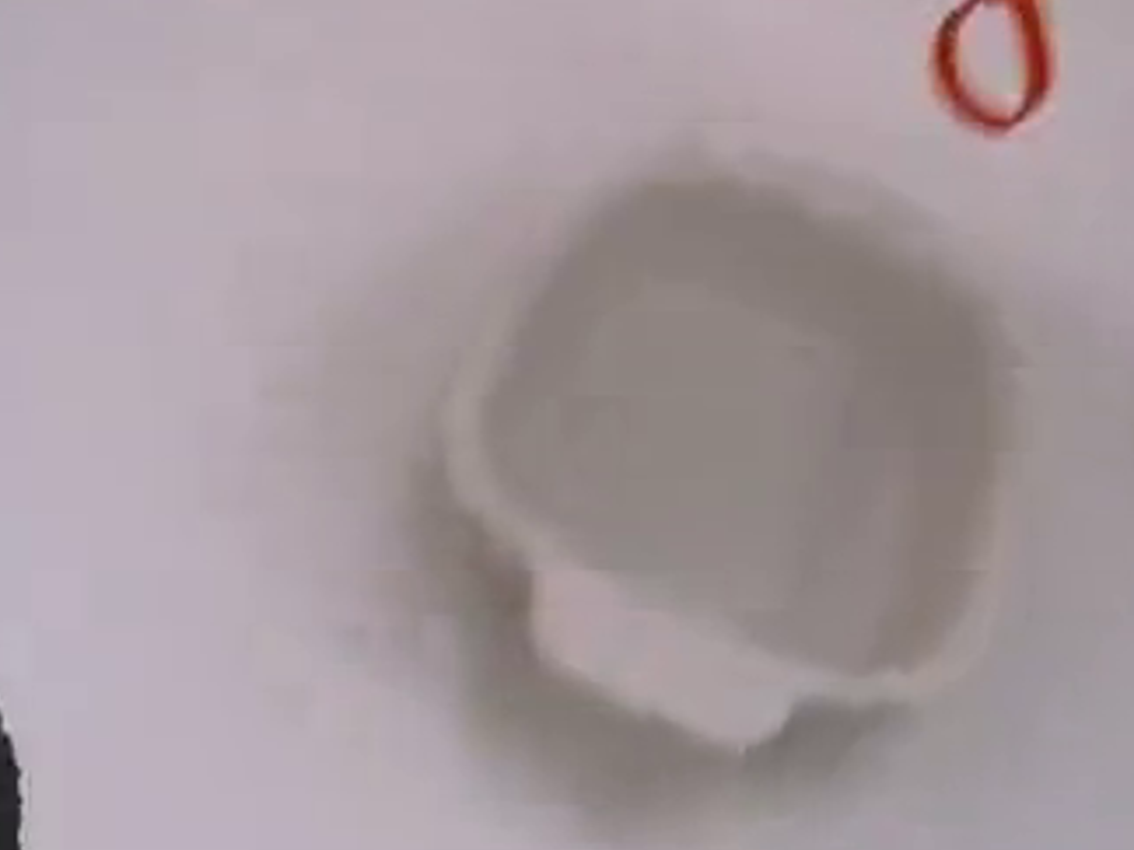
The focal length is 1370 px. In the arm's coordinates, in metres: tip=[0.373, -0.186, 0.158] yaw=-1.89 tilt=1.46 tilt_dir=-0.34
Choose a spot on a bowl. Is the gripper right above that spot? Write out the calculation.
Bowl: at (733, 442)
Going straight down, the gripper lands: below the picture
Offset right in the picture ≈ 0.061 m
Offset up in the picture ≈ 0.250 m
Picture right, in the arm's axes = (cos(yaw), sin(yaw)) = (cos(-1.89), sin(-1.89)) = (-0.314, -0.949)
Picture up, in the arm's axes = (-sin(yaw), cos(yaw)) = (0.949, -0.314)
Move = offset right × picture right + offset up × picture up = 0.061 × (-0.314, -0.949) + 0.250 × (0.949, -0.314) = (0.218, -0.136) m
Target = tip + move = (0.373, -0.186) + (0.218, -0.136) = (0.591, -0.322) m
Distance to move = √(0.218² + (-0.136)²) = 0.257 m
Lined up (within 0.02 m)? 0.257 ≥ 0.02, so no
